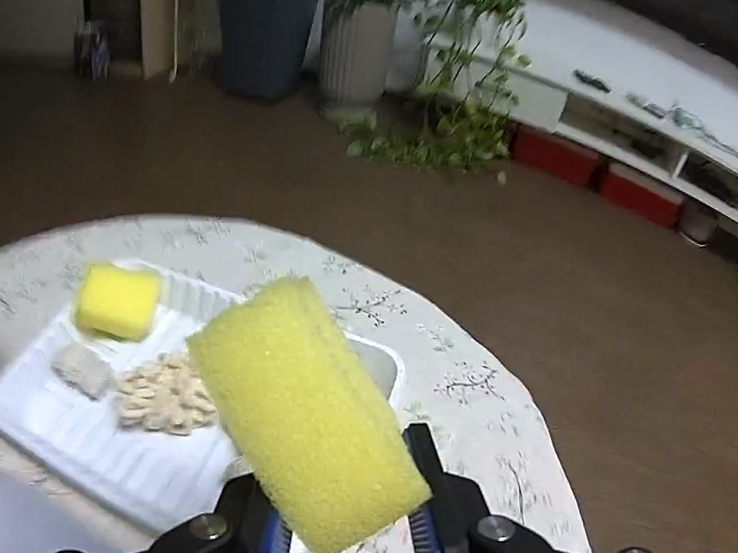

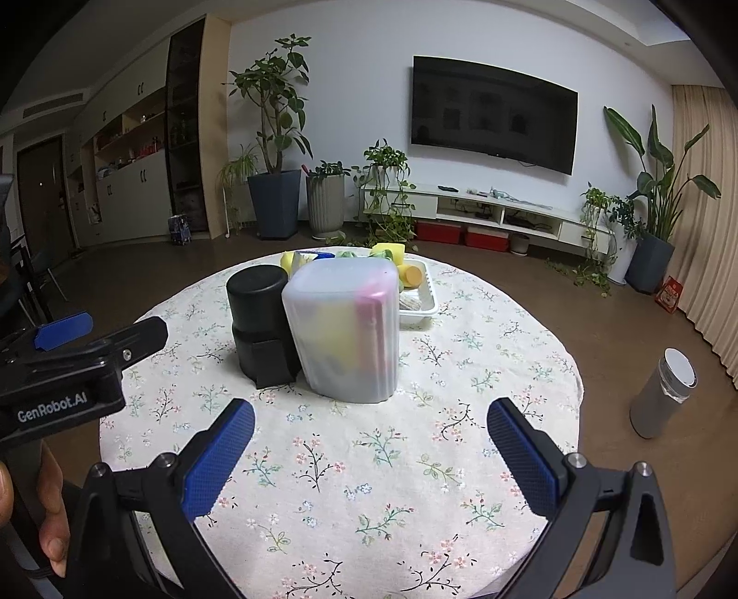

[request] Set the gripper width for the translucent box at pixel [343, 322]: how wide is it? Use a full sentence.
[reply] A gripper closing on the translucent box at pixel [343, 322] needs an opening of about 100 mm.
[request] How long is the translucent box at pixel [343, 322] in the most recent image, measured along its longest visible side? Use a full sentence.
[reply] The real-world length of the translucent box at pixel [343, 322] in the most recent image comes to approximately 150 mm.
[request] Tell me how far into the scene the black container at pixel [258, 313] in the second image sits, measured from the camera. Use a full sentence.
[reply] From where the picture was taken, the black container at pixel [258, 313] in the second image is about 267 mm away.
